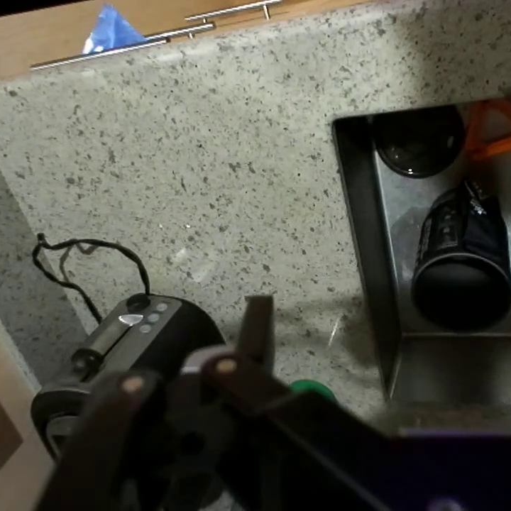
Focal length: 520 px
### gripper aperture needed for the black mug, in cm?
10cm

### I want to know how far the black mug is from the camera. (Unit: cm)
54cm

